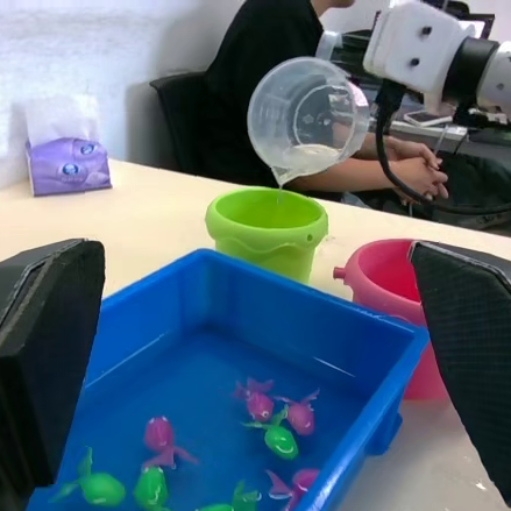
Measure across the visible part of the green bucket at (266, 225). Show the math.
Actual size: about 10.4 cm
Edges: (210, 204), (317, 244)
Size in pixels = sqrt((317 - 210)^2 + (244 - 204)^2) = 114 px
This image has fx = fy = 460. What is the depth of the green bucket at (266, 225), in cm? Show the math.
Distance = focal length * actual size / size in pixels = 460 * 10.4 / 114 = 42.0 cm
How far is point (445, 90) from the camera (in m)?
0.314
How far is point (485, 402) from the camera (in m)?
0.072
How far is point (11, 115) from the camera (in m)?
0.704
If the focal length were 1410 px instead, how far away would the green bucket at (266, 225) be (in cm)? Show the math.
Distance = focal length * actual size / size in pixels = 1410 * 10.4 / 114 = 128.6 cm
